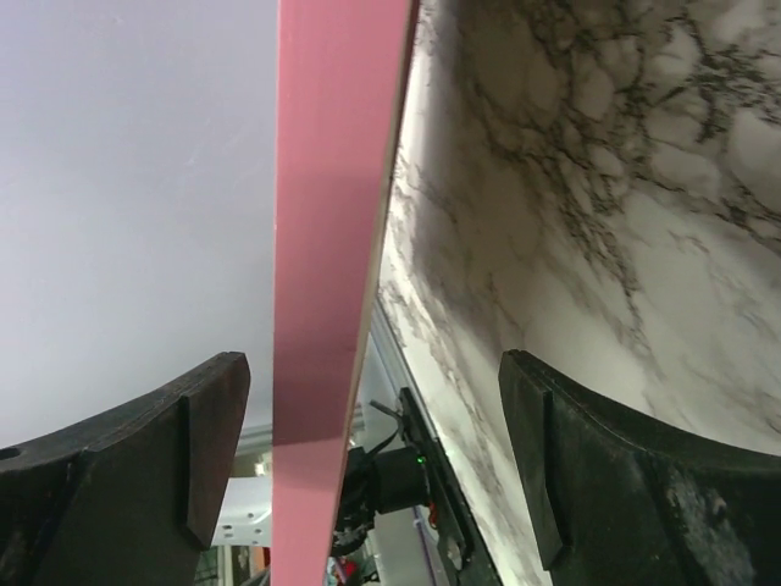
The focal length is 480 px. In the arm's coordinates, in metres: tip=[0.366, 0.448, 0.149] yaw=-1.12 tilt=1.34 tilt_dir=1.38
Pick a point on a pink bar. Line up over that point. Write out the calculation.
Pink bar: at (343, 49)
Where the gripper would land: (694, 319)
Gap right in the image ≈ 0.053 m (measured in the arm's xy plane; from this camera angle, the point appears left of the landing spot)
Gap up in the image ≈ 0.075 m
Image right, in the arm's axes = (cos(yaw), sin(yaw)) = (cos(-1.12), sin(-1.12)) = (0.436, -0.900)
Image up, in the arm's axes = (-sin(yaw), cos(yaw)) = (0.900, 0.436)
Move = gap right * image right + gap up * image up = 0.053 * (0.436, -0.900) + 0.075 * (0.900, 0.436) = (0.091, -0.015) m
Target = tip + move = (0.366, 0.448) + (0.091, -0.015) = (0.457, 0.433) m
Length of the move = sqrt(0.091^2 + (-0.015)^2) = 0.092 m
Lined up before the move (within 0.02 m)? 0.092 >= 0.02, so no
